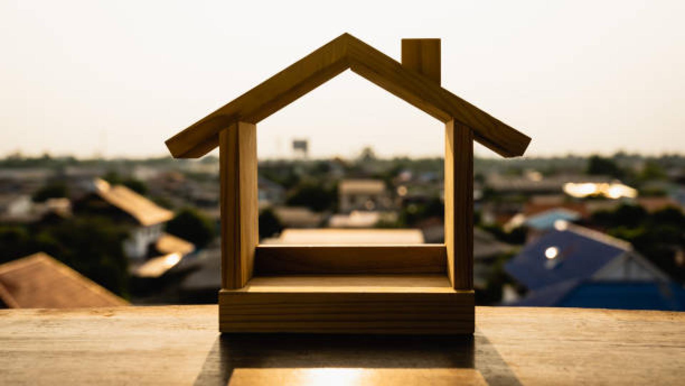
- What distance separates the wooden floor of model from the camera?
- 35.5 cm
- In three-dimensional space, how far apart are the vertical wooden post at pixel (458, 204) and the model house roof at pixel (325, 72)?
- 9.2 cm
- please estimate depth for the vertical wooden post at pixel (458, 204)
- 35.3 cm
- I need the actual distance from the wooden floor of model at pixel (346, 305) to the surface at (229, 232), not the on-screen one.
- 6.8 cm
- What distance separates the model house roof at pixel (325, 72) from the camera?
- 35.3 cm
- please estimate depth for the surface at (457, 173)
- 35.2 cm
